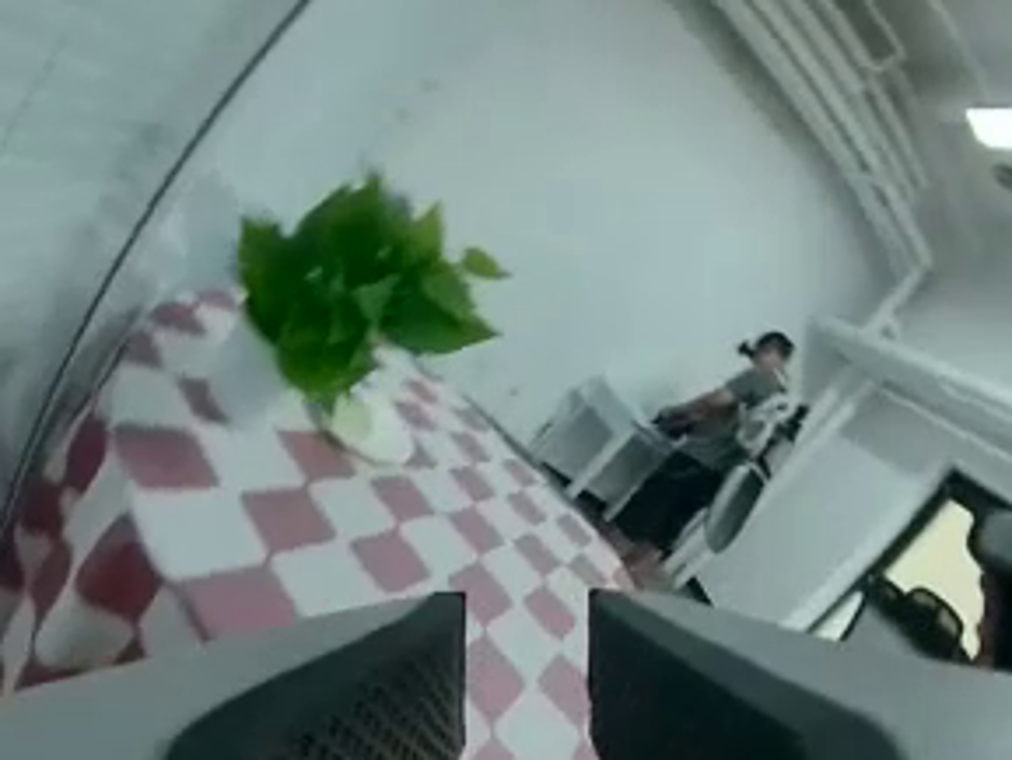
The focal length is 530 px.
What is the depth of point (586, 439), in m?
3.335
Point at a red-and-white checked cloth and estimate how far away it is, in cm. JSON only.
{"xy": [169, 530], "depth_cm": 30.7}
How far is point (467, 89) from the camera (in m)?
2.501
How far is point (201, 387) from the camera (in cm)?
45.8
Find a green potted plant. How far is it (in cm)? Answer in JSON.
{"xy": [309, 288], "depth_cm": 36.2}
